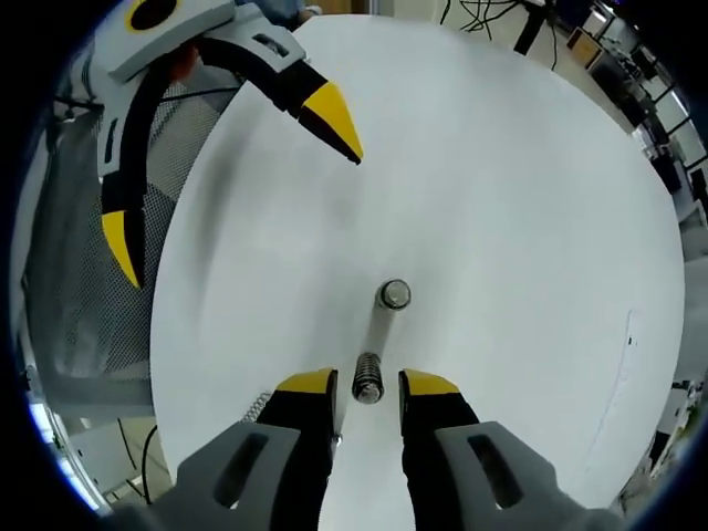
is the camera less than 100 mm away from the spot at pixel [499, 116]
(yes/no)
no
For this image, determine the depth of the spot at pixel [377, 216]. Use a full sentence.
The spot at pixel [377, 216] is at a depth of 171 mm.
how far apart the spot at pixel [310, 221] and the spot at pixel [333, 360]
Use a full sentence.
A straight line from the spot at pixel [310, 221] to the spot at pixel [333, 360] would be 103 mm long.
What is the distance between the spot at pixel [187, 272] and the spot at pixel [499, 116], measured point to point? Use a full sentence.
Going straight from the spot at pixel [187, 272] to the spot at pixel [499, 116] covers 355 mm.
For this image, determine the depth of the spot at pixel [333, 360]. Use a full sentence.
The camera sees the spot at pixel [333, 360] at a depth of 157 mm.
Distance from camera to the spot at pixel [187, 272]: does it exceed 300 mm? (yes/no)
no
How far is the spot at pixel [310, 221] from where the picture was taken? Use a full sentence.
The spot at pixel [310, 221] lies at roughly 171 mm from the camera.
